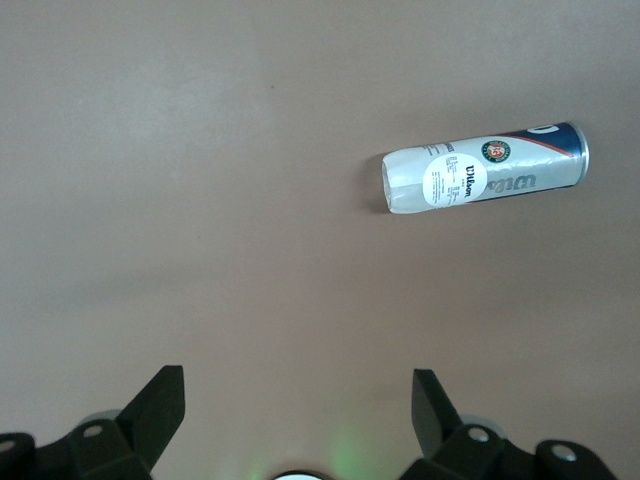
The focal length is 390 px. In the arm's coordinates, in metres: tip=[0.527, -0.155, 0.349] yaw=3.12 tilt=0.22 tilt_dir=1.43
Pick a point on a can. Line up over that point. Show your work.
Can: pixel (438, 175)
Where the gripper would land: (321, 209)
Error right in the picture ≈ 0.129 m
Error up in the picture ≈ 0.052 m
Picture right, in the arm's axes = (cos(yaw), sin(yaw)) = (cos(3.12), sin(3.12)) = (-1.000, 0.022)
Picture up, in the arm's axes = (-sin(yaw), cos(yaw)) = (-0.022, -1.000)
Move = error right × picture right + error up × picture up = 0.129 × (-1.000, 0.022) + 0.052 × (-0.022, -1.000) = (-0.130, -0.049) m
Goal = tip + move = (0.527, -0.155) + (-0.130, -0.049) = (0.397, -0.204) m
Length of the move = √((-0.130)² + (-0.049)²) = 0.139 m
Lined up before moving (within 0.02 m)? 0.139 ≥ 0.02, so no
